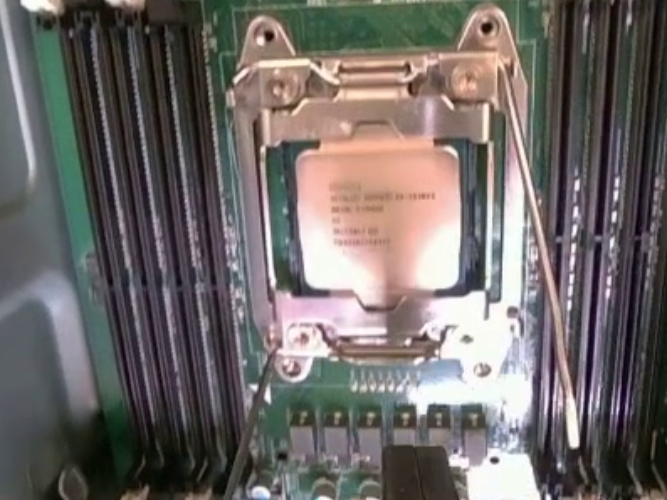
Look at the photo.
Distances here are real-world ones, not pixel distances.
<question>Distance of point x=66, y=15 relative to point x=219, y=161?</question>
<answer>approx. 51mm</answer>
<question>How distant is point x=14, y=193 from point x=116, y=44?</question>
<answer>approx. 47mm</answer>
<question>Say the depth of point x=68, y=484.</question>
<answer>approx. 198mm</answer>
<question>What's the depth of point x=66, y=15 in this frame?</question>
<answer>approx. 162mm</answer>
<question>distance from camera to point x=493, y=5?</question>
<answer>approx. 161mm</answer>
<question>Point x=14, y=193 — depth?</question>
<answer>approx. 176mm</answer>
<question>Find the distance between point x=116, y=44 and the camera.</question>
<answer>approx. 171mm</answer>
<question>camera to point x=219, y=161 distance pls</question>
<answer>approx. 182mm</answer>
